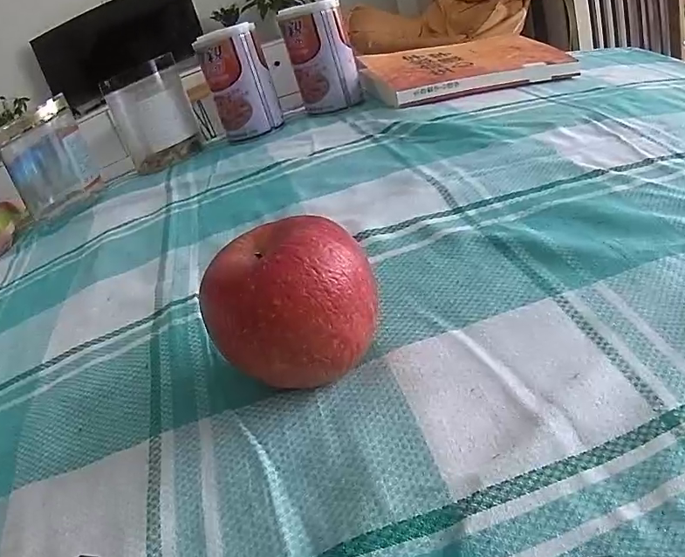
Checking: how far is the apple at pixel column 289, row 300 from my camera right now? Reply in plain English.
Looks like 17.6cm.
